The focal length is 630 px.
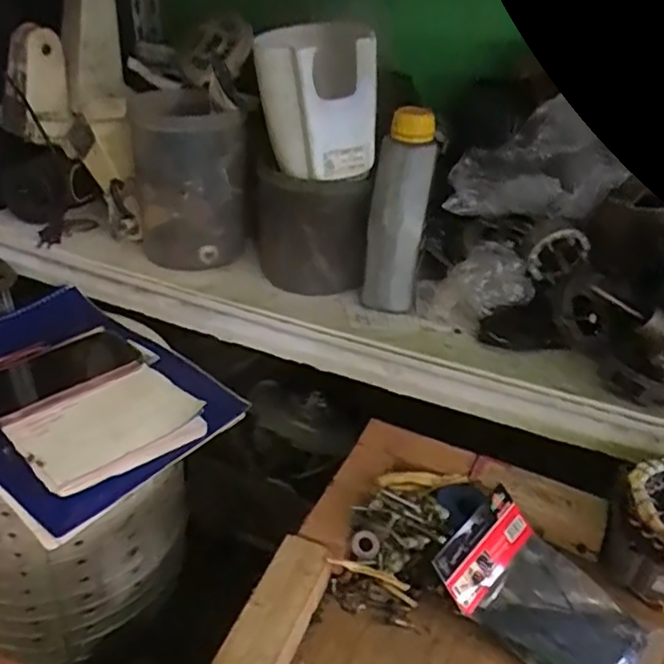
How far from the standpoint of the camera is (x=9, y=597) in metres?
0.632

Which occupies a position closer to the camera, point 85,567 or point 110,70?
point 85,567

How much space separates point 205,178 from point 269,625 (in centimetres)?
44.6

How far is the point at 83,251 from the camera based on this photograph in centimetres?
76.2

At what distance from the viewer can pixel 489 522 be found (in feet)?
1.668

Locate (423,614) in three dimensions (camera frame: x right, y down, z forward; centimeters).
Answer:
(7.0, 21.6, 48.0)

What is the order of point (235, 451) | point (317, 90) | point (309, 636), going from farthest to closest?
1. point (235, 451)
2. point (317, 90)
3. point (309, 636)

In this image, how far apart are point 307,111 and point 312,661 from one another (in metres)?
0.474

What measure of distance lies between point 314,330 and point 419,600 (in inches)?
10.30

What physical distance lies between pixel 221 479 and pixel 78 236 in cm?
35.6

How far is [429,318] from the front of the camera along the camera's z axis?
26.77 inches

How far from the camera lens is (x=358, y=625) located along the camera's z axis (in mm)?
477

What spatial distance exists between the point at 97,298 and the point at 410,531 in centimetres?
47.0

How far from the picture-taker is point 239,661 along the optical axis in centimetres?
41.1

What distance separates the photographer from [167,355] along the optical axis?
27.35 inches

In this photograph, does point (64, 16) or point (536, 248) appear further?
point (64, 16)

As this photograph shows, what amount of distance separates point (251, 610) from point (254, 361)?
0.500 meters

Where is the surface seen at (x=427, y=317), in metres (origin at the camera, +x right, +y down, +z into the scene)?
(0.103, -0.016, 0.682)

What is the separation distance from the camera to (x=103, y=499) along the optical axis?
55.0cm

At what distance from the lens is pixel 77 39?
821mm

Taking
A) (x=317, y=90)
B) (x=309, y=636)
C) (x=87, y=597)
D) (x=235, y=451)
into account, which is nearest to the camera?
(x=309, y=636)

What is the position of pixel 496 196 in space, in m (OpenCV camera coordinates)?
(0.175, -0.143, 0.663)
